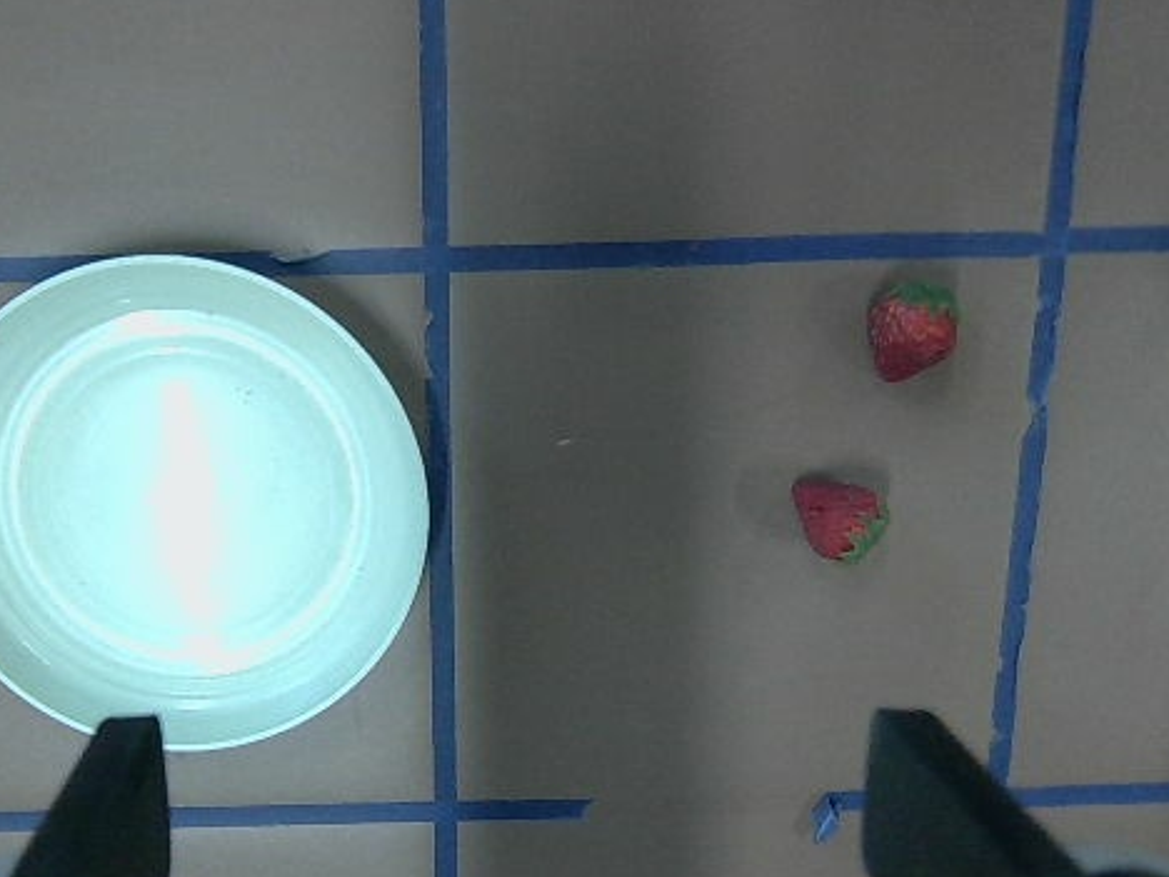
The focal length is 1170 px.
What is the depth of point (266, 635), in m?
0.477
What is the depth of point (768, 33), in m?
0.431
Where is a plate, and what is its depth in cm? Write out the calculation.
Position in the image: (173, 475)
Edge pixels: (172, 258), (172, 745)
Apparent size = 745 - 258 = 487 px
Real size ≈ 19.6 cm
Depth = focal length * real size / apparent size = 1170 * 19.6 / 487 = 47.1 cm
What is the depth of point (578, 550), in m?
0.477
